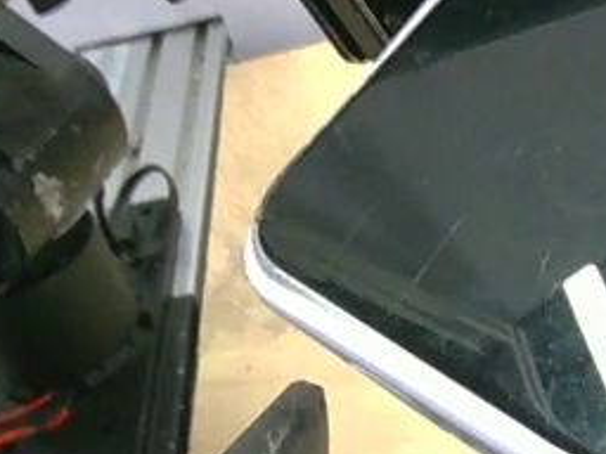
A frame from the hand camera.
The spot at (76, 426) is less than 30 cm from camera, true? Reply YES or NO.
NO

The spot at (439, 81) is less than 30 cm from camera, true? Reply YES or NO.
YES

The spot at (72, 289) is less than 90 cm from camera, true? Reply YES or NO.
YES

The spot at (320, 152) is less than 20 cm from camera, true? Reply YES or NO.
YES

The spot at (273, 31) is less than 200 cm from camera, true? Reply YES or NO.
YES

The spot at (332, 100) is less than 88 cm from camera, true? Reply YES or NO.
YES

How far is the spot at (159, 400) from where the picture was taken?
The camera is 42.0 cm from the spot at (159, 400).

